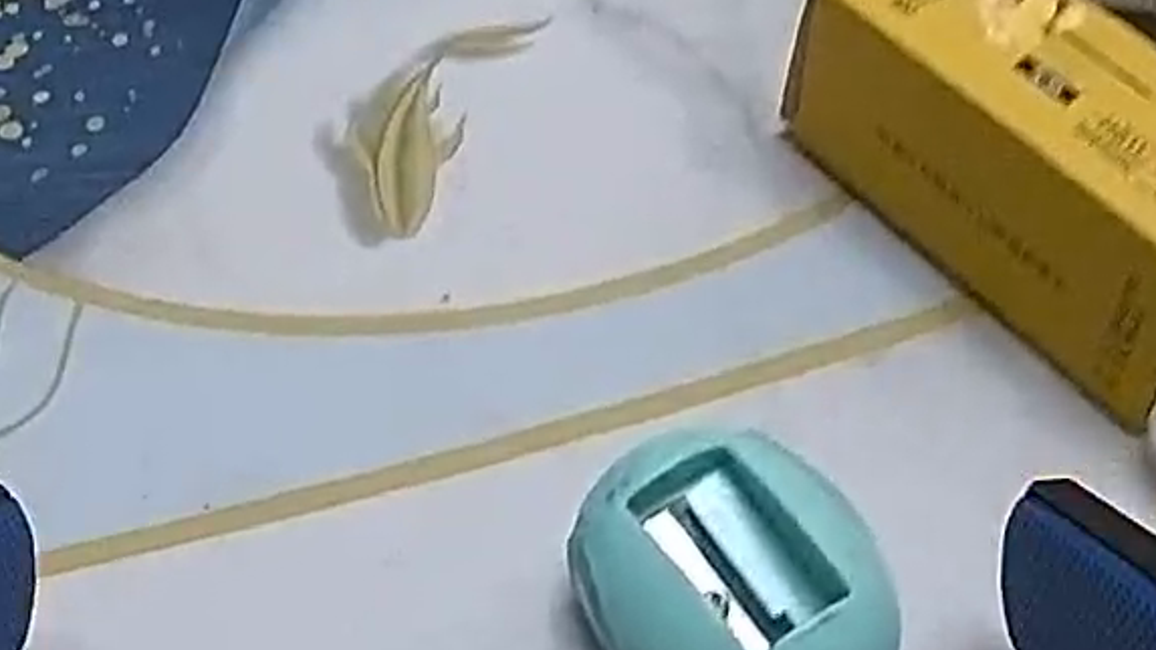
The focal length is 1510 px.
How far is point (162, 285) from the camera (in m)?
0.215
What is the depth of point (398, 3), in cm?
26.2
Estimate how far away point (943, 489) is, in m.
0.183
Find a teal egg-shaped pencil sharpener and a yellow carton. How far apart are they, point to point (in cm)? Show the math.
Teal egg-shaped pencil sharpener: pixel (733, 580), depth ~ 15.3 cm
Yellow carton: pixel (1092, 188), depth ~ 17.7 cm
Offset across the image ~ 6.3 cm
Depth offset = 17.7 - 15.3 = 2.4 cm
Straight-line distance = sqrt(offset across the image**2 + depth offset**2) = sqrt(6.3**2 + 2.4**2) = 6.7 cm
